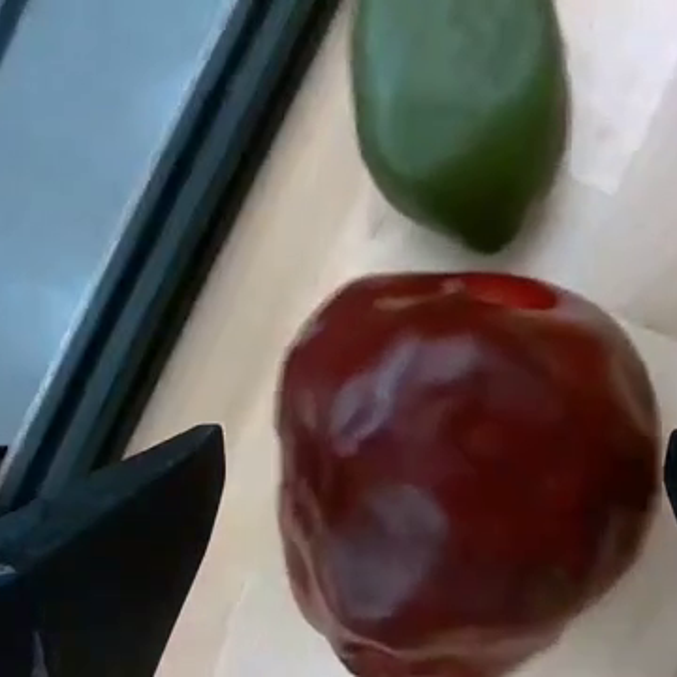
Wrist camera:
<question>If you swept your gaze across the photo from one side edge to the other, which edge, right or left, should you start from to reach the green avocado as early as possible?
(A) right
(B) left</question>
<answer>(A)</answer>
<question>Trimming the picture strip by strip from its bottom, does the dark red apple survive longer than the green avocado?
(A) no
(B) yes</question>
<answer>(A)</answer>
